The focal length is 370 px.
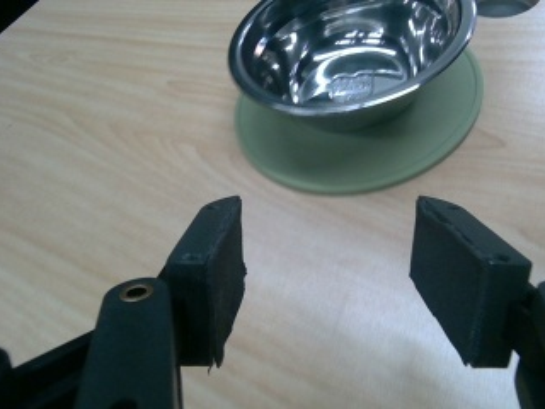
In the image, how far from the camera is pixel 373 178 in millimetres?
200

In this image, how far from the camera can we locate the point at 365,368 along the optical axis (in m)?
0.157

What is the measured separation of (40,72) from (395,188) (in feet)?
1.277

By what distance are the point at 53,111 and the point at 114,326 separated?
35.0 centimetres

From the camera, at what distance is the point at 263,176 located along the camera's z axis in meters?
0.231

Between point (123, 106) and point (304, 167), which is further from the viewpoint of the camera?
point (123, 106)

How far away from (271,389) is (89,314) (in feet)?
0.388

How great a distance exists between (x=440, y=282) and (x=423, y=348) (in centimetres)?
8.3

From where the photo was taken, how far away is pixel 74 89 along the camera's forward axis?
359 millimetres

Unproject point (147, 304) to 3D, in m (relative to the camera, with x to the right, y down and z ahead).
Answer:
(-0.022, 0.018, 0.067)

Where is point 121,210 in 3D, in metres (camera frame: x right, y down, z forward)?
(-0.100, 0.004, 0.254)

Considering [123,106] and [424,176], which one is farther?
[123,106]

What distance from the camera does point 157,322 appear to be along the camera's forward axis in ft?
0.205

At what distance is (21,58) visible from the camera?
0.431m

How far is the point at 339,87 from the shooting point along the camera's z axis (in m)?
0.244

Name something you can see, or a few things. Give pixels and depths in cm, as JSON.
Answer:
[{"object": "round green mat", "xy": [361, 157], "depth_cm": 21.0}, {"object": "shiny steel bowl", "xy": [353, 51], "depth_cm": 25.0}]

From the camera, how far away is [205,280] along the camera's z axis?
0.240ft
